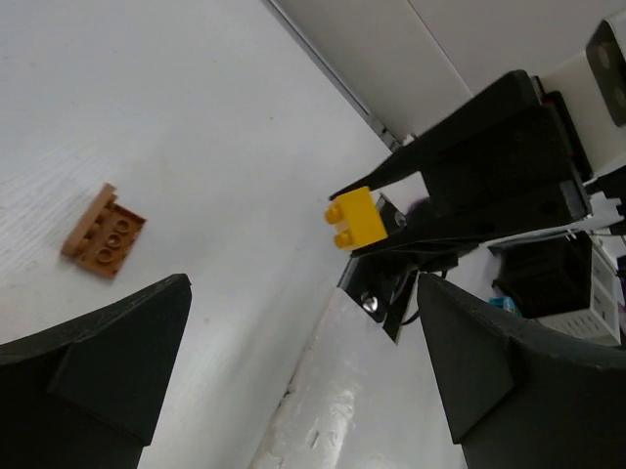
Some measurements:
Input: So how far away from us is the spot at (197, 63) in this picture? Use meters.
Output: 0.473 meters
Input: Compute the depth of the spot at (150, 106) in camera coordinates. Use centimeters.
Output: 41.3 centimeters
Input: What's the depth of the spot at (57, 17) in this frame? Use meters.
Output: 0.380 meters
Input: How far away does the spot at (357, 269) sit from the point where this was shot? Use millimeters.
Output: 528 millimeters
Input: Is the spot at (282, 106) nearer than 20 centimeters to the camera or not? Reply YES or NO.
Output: NO
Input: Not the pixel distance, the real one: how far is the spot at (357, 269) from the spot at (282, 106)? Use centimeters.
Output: 25.6 centimeters
